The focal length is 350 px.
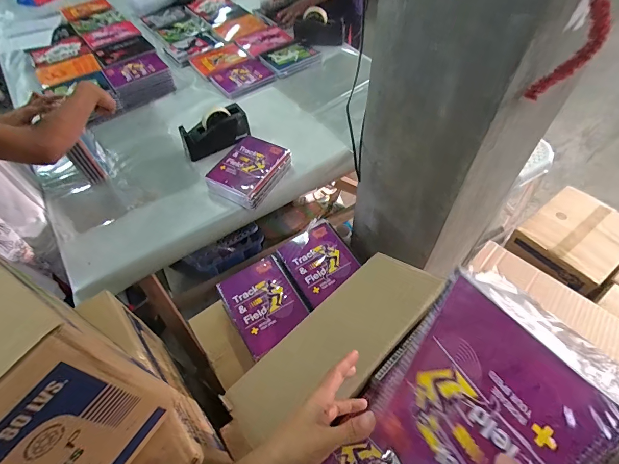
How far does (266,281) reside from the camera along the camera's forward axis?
0.83 metres

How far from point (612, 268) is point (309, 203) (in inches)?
51.95

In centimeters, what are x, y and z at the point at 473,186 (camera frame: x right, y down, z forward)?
(33.8, -9.3, 71.8)

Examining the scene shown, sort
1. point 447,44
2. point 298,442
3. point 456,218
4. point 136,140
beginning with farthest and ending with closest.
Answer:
point 136,140
point 456,218
point 447,44
point 298,442

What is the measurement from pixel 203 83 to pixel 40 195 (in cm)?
70.5

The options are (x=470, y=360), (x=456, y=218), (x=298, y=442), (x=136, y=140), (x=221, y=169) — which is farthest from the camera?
(x=136, y=140)

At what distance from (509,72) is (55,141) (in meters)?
0.93

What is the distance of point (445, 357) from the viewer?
0.31 metres

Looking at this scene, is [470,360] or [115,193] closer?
[470,360]

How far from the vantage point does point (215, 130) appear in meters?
1.10

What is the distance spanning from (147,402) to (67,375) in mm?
156

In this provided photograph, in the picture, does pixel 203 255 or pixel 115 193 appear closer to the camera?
pixel 115 193

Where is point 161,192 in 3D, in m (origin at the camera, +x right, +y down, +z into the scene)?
(-0.475, -0.125, 1.115)

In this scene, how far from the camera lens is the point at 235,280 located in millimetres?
843

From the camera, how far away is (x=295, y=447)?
32.1cm

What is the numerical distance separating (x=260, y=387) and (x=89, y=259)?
57.7 centimetres

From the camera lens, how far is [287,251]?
88.5 cm

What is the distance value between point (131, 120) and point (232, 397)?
1.10 m

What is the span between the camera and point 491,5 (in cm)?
46.3

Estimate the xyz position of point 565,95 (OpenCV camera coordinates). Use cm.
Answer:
(50.4, -26.9, 68.5)

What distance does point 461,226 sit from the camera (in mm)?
865

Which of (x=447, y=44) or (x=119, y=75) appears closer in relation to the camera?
(x=447, y=44)

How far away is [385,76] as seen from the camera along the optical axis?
2.307 ft
